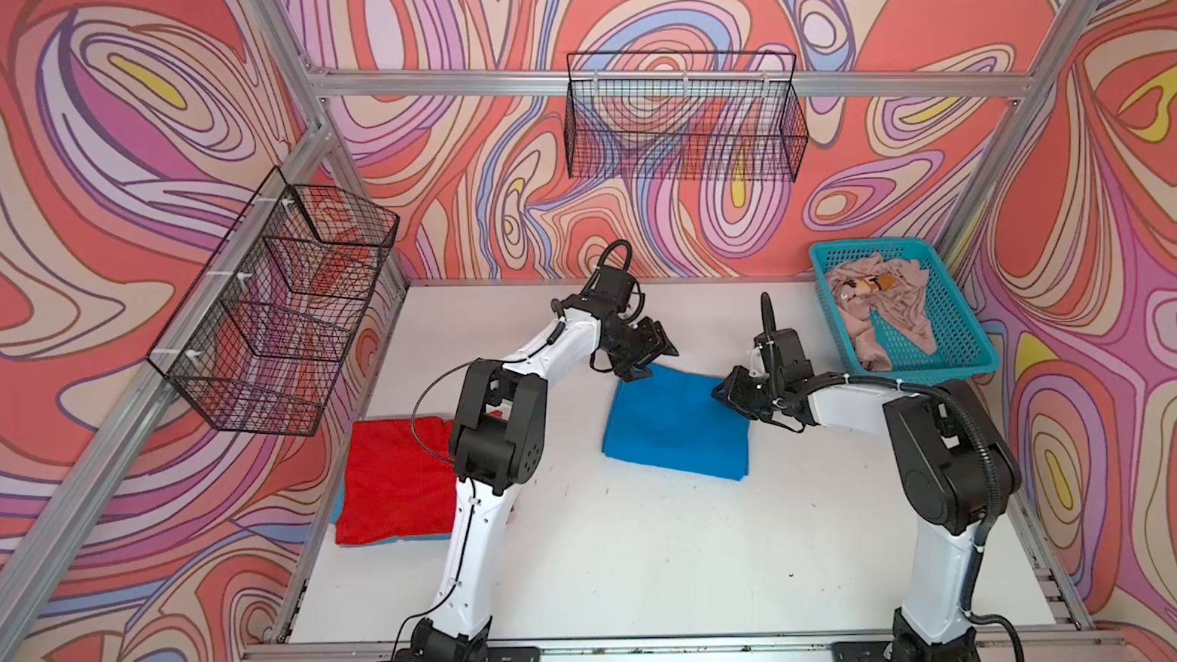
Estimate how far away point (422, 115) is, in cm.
98.2
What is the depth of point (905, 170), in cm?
107.9
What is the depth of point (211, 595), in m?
0.712
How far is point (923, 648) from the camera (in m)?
0.647
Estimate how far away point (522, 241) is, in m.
1.201
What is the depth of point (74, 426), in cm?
55.0
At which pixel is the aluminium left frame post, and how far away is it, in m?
(140, 410), 0.585 m
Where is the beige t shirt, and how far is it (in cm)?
(896, 290), 117.8 cm
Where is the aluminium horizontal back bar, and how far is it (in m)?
(322, 84), 0.907 m
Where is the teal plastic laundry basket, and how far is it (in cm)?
(899, 313), 117.5 cm
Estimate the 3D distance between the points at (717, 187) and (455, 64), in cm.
52.6
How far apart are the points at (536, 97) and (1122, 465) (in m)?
1.069
